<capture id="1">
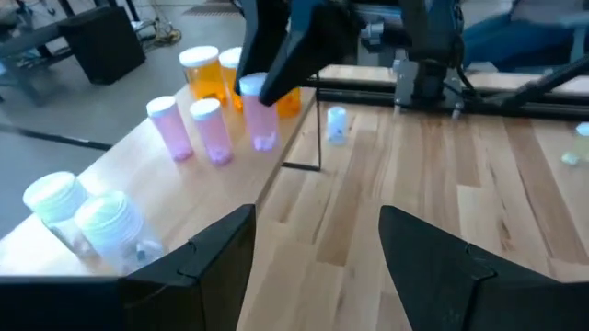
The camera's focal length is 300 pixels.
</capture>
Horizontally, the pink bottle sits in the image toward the left.
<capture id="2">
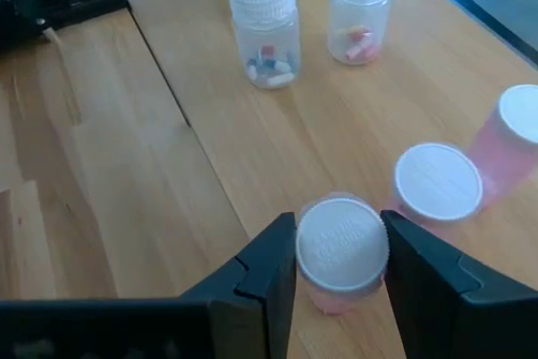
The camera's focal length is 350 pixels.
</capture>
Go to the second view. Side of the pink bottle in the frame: right.
